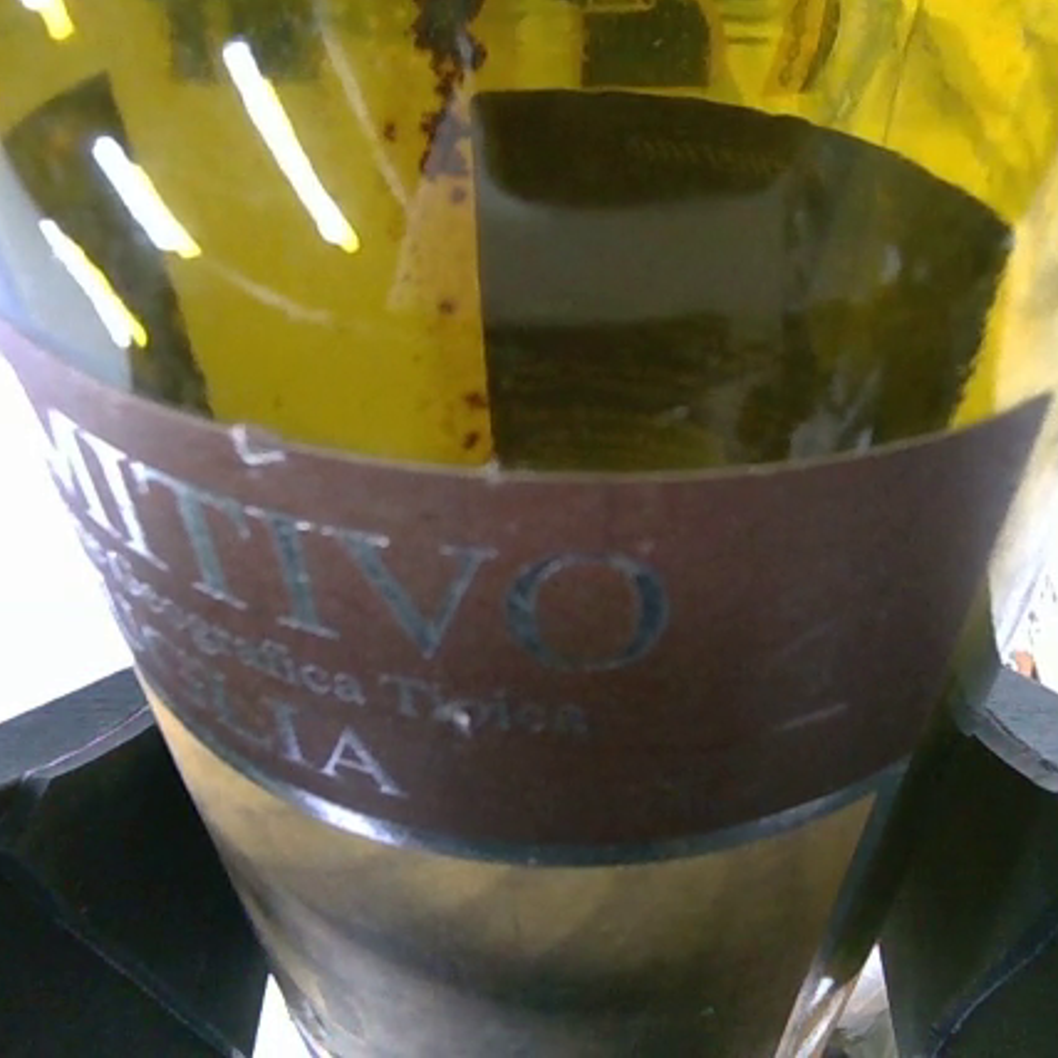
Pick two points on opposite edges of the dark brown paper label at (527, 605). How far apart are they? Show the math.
True size ≈ 5.5 cm
Opposite edges: (100, 571), (952, 639)
Size in the image = √((952 − 100)² + (639 − 571)²) = 855 px
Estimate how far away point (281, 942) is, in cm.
7.9
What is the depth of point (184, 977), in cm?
8.9
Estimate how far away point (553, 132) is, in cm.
4.4
